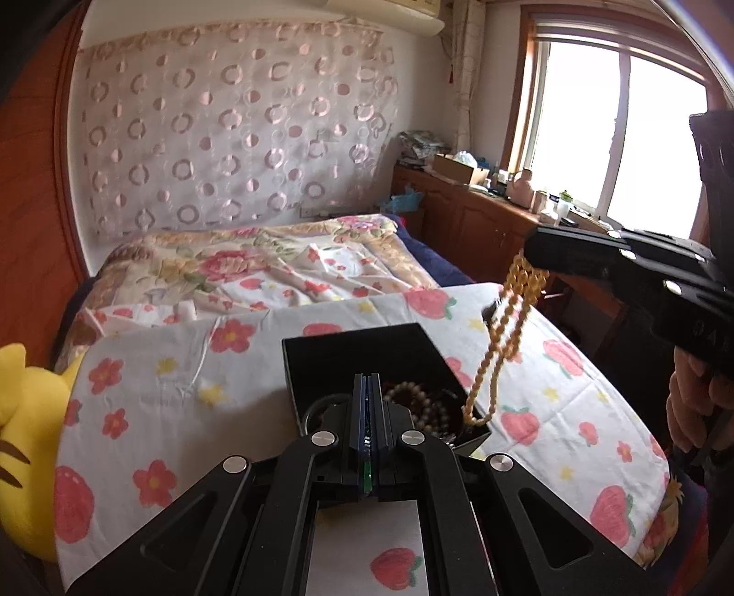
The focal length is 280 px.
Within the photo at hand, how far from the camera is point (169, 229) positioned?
1537mm

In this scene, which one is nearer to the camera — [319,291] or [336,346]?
[336,346]

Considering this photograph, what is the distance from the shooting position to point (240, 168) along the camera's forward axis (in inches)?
61.80

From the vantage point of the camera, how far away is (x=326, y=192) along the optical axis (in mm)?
1951

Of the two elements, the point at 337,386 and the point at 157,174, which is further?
the point at 157,174

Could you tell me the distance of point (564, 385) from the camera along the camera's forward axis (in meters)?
0.293

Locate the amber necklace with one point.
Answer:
(500,339)

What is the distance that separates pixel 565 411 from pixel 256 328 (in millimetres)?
381

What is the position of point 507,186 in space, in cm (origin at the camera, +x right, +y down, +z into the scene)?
(91.9, -81.8, 154.8)

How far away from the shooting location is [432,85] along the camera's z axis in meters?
1.697

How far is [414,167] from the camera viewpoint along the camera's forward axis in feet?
6.386

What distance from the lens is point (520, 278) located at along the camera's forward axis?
12.1cm

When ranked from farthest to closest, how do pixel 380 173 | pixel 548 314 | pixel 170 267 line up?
1. pixel 380 173
2. pixel 548 314
3. pixel 170 267

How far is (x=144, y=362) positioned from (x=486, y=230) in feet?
5.355

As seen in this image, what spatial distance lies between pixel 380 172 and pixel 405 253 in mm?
1222

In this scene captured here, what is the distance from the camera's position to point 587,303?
1249mm

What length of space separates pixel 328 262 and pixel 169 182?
1.358m

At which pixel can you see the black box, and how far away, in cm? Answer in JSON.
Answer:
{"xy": [367, 362], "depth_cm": 25.7}

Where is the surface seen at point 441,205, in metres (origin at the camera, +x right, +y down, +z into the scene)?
(0.498, -0.709, 1.742)
